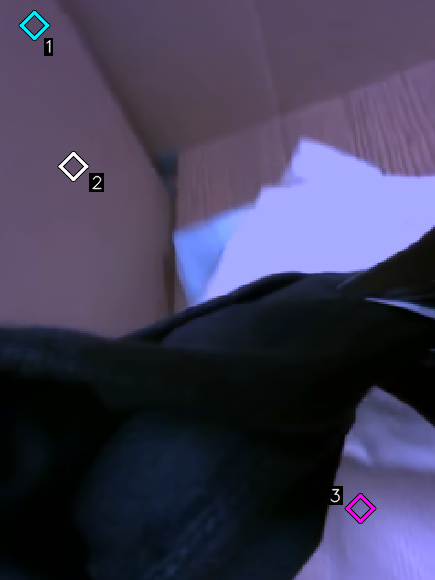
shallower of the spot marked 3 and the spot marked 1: the spot marked 3
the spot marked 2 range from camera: 38.9 centimetres
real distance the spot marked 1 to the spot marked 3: 53.4 centimetres
